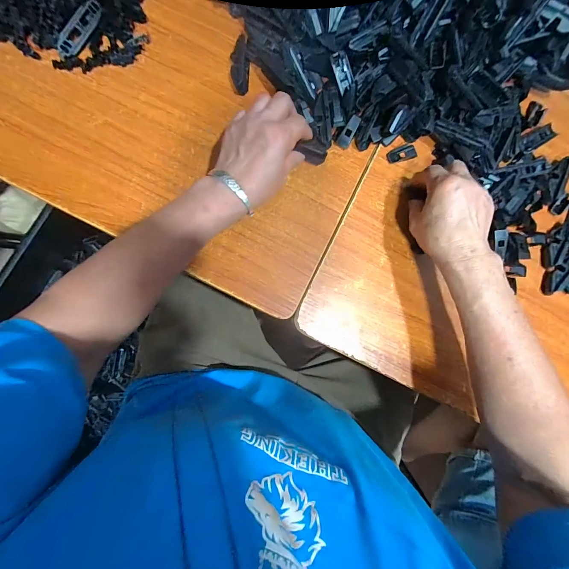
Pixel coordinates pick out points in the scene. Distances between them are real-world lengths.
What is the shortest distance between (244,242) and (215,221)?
0.076 m

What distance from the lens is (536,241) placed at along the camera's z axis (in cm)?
41.6

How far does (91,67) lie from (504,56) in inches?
20.68

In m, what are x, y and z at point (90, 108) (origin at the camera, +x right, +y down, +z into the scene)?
(-0.249, -0.226, 0.374)

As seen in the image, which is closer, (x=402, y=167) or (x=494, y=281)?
(x=494, y=281)

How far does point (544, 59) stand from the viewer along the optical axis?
1.314 feet

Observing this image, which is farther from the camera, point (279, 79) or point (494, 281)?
point (279, 79)

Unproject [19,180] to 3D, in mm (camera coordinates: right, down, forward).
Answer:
(-327, -128, 359)

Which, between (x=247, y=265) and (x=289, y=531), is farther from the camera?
(x=247, y=265)

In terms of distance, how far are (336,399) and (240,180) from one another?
0.342 m

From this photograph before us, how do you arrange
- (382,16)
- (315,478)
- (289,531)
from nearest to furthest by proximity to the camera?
(289,531) → (315,478) → (382,16)

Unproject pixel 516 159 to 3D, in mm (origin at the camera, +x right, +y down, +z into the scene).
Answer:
(334, -180, 420)

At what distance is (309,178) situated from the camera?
1.270 ft

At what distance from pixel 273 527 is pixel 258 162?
0.299m

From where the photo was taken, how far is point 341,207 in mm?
388

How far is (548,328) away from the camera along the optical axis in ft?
1.329

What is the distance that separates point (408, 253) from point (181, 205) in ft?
0.950

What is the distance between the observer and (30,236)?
63.8 centimetres

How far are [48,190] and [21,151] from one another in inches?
2.36

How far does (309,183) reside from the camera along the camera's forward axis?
15.23 inches

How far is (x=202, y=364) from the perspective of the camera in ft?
1.410

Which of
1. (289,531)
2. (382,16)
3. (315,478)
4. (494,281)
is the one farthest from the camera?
(382,16)

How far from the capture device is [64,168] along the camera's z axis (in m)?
0.364
